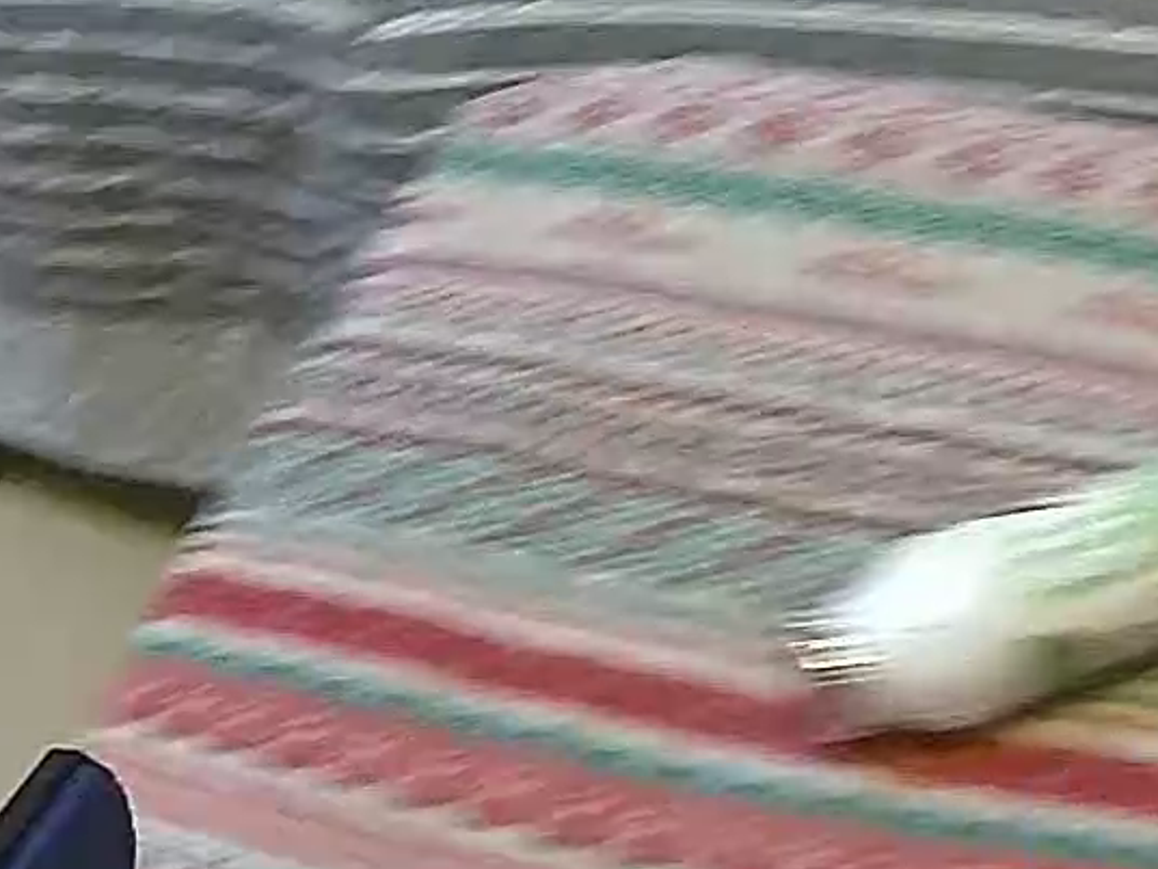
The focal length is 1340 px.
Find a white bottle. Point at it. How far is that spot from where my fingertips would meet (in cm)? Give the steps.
Where the fingertips would meet: pixel (676, 760), depth ≈ 12.9 cm
White bottle: pixel (986, 619), depth ≈ 23.8 cm
Forward = object depth − fingertip depth = 23.8 − 12.9 = 10.9 cm
Right of the fingertips ≈ 5.8 cm
Down from the fingertips ≈ 0.5 cm
Straight-line distance = √(forward² + right² + down²) = √(10.9² + 5.8² + 0.5²) = 12.4 cm
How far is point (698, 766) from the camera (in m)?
0.253
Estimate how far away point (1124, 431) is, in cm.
31.1
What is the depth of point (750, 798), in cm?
24.8
